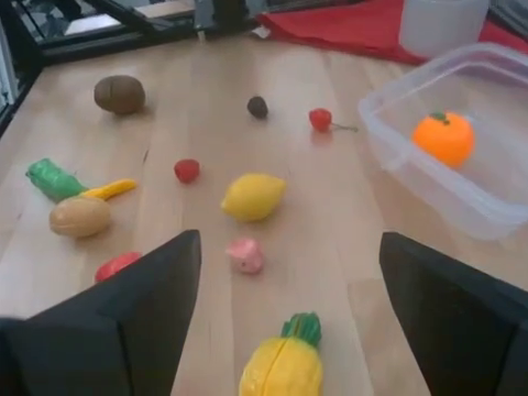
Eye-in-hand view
Set the gripper width for the lemon at pixel column 255, row 191: how wide is it? Tell me briefly.
=> Roughly 46 mm.
depth from camera for the lemon at pixel column 255, row 191
Tell me briefly.
=> The camera is 317 mm from the lemon at pixel column 255, row 191.
the depth at the toy pineapple at pixel column 283, row 373? Tell me briefly.
=> The toy pineapple at pixel column 283, row 373 sits about 212 mm away.
